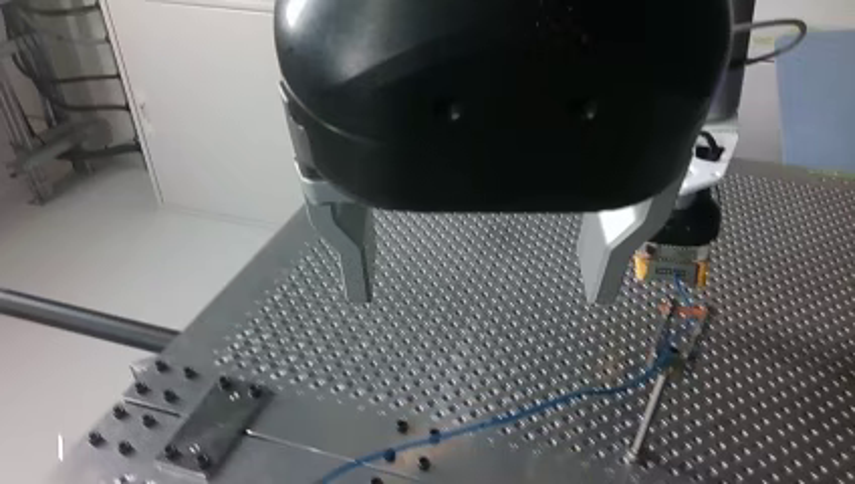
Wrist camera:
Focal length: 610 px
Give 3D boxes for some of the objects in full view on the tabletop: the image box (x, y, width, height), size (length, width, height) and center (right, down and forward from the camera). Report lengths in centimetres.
1. metal rod stand: [625, 369, 46, 95], [1.2, 0.7, 9.6], [17.3, 14.2, 48.1] cm

